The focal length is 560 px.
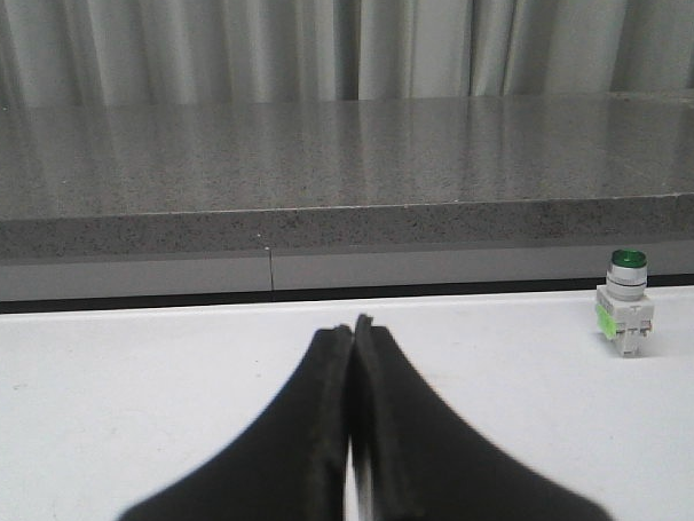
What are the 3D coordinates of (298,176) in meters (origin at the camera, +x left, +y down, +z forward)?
(0.052, -0.090, 0.600)

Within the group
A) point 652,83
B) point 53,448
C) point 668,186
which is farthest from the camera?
point 652,83

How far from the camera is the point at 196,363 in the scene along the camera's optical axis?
46.2cm

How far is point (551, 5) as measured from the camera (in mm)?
1036

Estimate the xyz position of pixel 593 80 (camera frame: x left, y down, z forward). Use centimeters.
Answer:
(-48.1, -35.1, 108.6)

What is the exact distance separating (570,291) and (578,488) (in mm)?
251

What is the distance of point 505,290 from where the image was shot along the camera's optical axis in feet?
1.83

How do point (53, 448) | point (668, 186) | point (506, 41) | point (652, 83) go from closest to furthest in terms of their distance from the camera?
point (53, 448) < point (668, 186) < point (506, 41) < point (652, 83)

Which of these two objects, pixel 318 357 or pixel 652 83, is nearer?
pixel 318 357

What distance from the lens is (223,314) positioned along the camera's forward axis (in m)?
0.53

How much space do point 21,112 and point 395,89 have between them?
689 mm

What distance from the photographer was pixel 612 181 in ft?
1.77

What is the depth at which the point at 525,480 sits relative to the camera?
0.07 m

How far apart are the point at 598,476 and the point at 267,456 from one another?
33.0cm

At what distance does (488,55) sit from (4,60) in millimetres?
894

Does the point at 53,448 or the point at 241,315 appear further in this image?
the point at 241,315

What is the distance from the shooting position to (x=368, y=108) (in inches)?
38.33

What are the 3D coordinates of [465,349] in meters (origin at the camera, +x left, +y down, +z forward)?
(-0.097, 0.073, 0.466)

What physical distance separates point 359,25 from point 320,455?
1031 mm

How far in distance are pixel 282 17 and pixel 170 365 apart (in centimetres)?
76.1

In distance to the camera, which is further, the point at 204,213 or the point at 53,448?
the point at 204,213

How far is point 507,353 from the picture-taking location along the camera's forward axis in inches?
18.03

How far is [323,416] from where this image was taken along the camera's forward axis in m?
0.08
